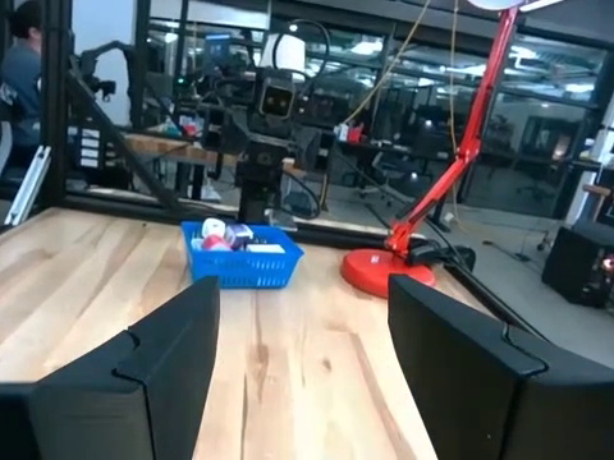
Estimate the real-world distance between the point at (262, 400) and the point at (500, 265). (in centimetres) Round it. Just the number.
376
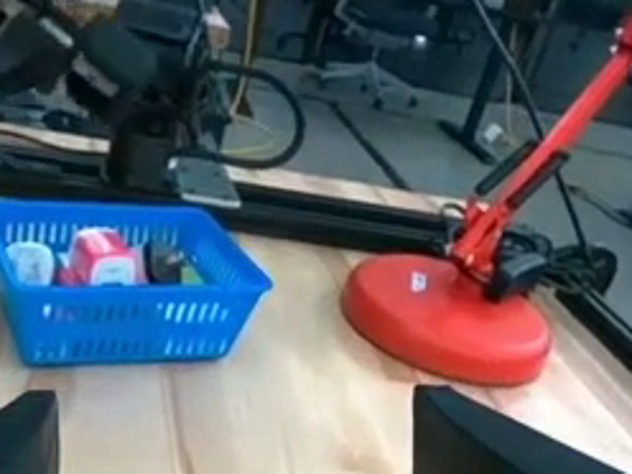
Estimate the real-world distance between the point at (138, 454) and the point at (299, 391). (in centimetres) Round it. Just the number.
13
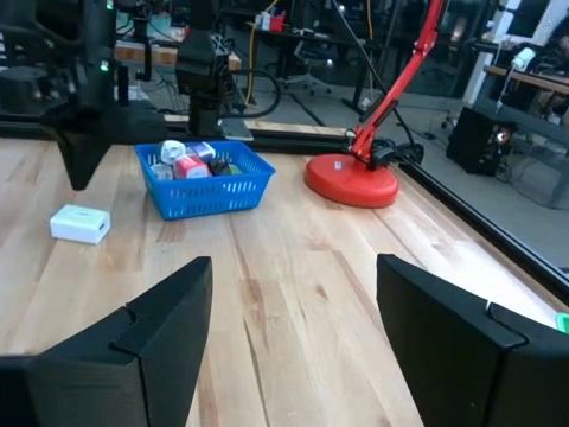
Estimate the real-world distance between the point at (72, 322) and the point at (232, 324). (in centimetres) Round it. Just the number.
13
